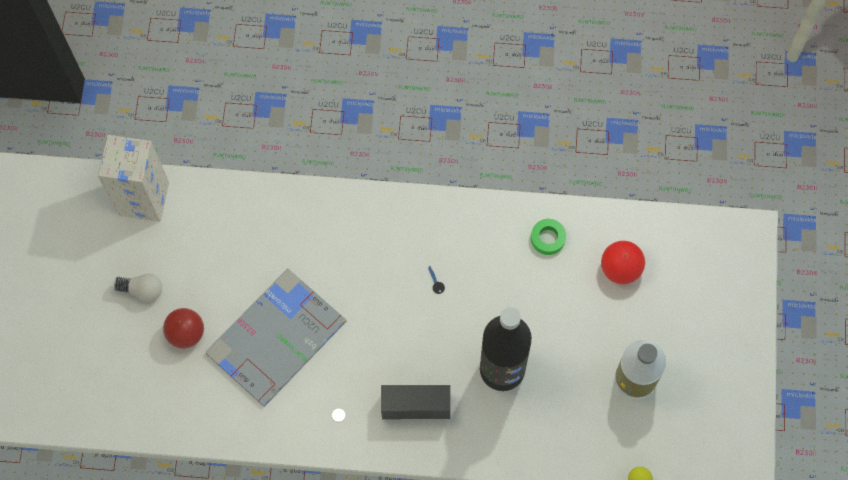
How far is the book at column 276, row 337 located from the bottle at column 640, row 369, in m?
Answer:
0.61 m
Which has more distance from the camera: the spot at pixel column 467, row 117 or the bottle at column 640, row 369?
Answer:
the spot at pixel column 467, row 117
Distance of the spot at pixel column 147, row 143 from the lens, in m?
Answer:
2.60 m
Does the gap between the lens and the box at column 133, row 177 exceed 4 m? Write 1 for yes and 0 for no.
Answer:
0
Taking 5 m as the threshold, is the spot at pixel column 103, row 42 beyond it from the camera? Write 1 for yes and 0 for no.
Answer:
0
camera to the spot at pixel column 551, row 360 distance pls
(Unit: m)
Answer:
2.66 m
